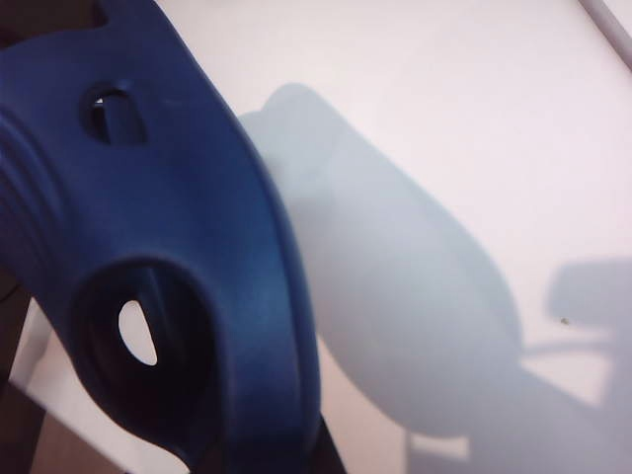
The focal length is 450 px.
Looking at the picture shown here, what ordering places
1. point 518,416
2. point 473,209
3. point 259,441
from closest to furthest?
point 259,441
point 518,416
point 473,209

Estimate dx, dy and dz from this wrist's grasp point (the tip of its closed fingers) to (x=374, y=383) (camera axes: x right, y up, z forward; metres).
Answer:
(0.039, -0.047, 0.161)

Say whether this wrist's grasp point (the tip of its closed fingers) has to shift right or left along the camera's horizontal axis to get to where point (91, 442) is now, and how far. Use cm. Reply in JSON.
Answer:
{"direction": "left", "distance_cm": 22.6}

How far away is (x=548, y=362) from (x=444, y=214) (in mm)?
92

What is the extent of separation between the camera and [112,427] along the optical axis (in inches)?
17.46

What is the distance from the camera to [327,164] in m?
0.331

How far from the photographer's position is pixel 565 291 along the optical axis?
20.2cm

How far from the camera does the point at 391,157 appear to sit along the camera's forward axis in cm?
29.1

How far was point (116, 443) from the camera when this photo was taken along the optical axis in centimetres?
42.9

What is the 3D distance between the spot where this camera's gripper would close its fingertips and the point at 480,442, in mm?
153

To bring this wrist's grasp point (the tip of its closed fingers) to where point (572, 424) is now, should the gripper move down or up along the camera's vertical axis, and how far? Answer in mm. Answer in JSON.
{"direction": "down", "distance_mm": 41}

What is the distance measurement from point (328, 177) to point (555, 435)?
0.209m

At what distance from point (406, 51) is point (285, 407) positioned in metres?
0.282

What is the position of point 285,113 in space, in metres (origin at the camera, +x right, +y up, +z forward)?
(-0.030, 0.105, 0.383)

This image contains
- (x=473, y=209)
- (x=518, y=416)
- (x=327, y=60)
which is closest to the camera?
(x=518, y=416)

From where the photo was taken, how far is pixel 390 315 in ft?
0.857

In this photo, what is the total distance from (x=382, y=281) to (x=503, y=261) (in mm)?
72

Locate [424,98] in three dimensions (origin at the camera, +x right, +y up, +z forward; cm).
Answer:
(6.5, 8.7, 28.5)

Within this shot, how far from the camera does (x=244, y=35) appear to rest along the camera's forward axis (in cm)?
46.6

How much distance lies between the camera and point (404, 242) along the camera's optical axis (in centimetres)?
26.7

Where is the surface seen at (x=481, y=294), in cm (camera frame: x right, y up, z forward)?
(8.1, -3.0, 22.8)

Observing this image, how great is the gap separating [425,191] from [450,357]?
0.096 metres

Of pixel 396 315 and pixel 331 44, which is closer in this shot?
pixel 396 315

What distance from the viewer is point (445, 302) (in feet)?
0.787

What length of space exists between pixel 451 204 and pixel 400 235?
0.036m

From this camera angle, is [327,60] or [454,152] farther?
[327,60]
